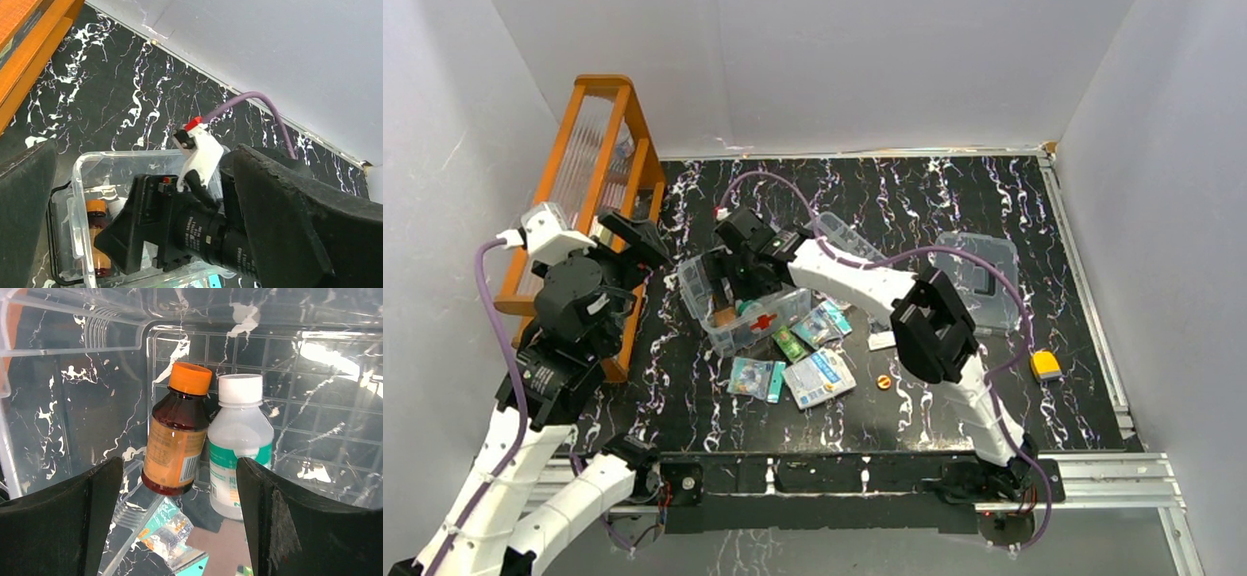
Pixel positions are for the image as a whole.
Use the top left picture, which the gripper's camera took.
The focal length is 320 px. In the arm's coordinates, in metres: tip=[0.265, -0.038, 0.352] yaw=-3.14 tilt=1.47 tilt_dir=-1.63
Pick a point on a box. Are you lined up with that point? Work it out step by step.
Box: pixel (80, 168)
Spot straight below the gripper: (13, 256)
Error right in the picture ≈ 0.036 m
Error up in the picture ≈ 0.083 m
Picture right, in the arm's axes = (cos(yaw), sin(yaw)) = (cos(-3.14), sin(-3.14)) = (-1.000, -0.002)
Picture up, in the arm's axes = (-sin(yaw), cos(yaw)) = (0.002, -1.000)
Move = error right × picture right + error up × picture up = 0.036 × (-1.000, -0.002) + 0.083 × (0.002, -1.000) = (-0.036, -0.083) m
Goal = tip + move = (0.265, -0.038) + (-0.036, -0.083) = (0.229, -0.121) m
Distance to move = √((-0.036)² + (-0.083)²) = 0.090 m
Lined up (within 0.02 m)? 0.090 ≥ 0.02, so no
